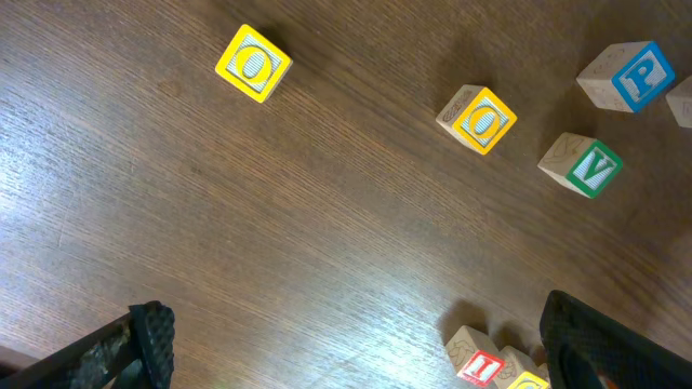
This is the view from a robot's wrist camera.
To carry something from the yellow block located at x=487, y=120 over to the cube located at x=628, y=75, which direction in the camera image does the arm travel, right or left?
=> right
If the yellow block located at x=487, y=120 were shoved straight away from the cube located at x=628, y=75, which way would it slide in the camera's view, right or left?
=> left
